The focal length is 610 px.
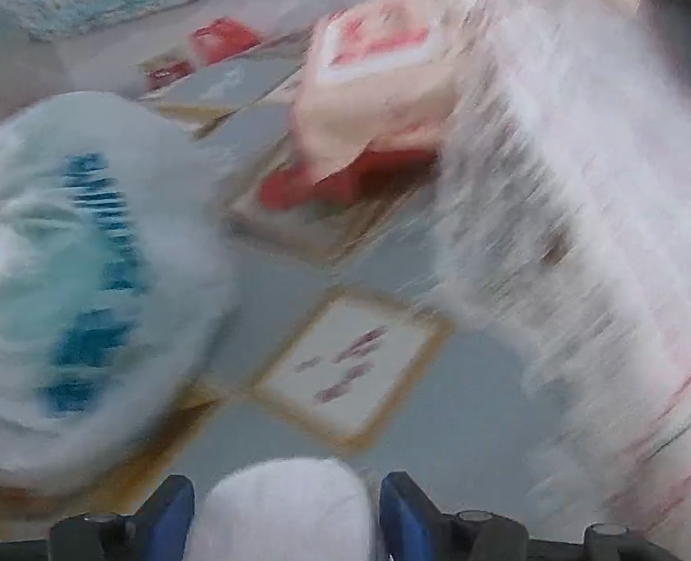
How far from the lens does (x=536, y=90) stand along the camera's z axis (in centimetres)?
27.0

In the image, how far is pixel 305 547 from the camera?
114 millimetres

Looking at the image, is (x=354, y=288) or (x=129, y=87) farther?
(x=129, y=87)

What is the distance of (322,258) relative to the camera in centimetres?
33.0

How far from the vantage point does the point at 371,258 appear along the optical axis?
0.313 m

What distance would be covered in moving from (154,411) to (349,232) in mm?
144

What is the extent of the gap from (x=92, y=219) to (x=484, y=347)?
7.26 inches

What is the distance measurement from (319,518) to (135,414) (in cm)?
15.6

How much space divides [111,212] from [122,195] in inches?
0.54

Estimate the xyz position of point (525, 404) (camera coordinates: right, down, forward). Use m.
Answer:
(0.067, 0.044, 0.215)

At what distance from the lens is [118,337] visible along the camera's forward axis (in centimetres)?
25.6

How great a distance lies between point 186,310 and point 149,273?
25mm

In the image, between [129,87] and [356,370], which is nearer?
[356,370]

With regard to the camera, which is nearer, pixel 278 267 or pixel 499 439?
pixel 499 439

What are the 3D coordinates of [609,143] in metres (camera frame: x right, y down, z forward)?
(0.104, -0.056, 0.222)

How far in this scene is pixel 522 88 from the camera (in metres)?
0.280

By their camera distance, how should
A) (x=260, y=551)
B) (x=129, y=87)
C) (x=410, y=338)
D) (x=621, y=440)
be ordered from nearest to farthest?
1. (x=260, y=551)
2. (x=621, y=440)
3. (x=410, y=338)
4. (x=129, y=87)

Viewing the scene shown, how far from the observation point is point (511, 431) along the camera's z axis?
0.690 ft

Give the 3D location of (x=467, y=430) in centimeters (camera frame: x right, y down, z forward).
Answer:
(4.6, 5.5, 22.0)

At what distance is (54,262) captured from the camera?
25.2cm

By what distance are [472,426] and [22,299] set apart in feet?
0.640

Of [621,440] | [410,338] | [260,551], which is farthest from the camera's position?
[410,338]

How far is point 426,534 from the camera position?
3.65 inches
